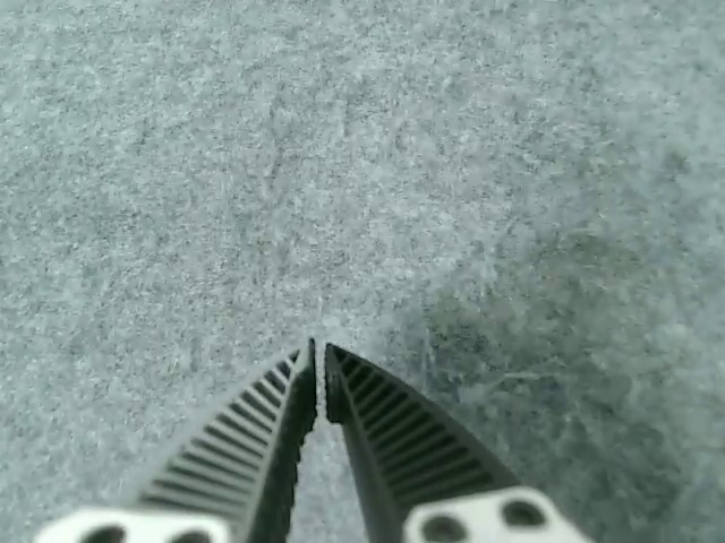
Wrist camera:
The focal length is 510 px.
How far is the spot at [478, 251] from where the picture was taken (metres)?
~0.200 metres
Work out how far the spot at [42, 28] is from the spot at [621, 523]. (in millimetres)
~348 millimetres
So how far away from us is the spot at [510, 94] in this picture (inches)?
~8.7 inches
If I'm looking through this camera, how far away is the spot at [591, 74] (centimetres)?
~21.9 centimetres
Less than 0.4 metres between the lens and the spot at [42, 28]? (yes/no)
Yes
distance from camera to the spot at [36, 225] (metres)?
~0.232 metres
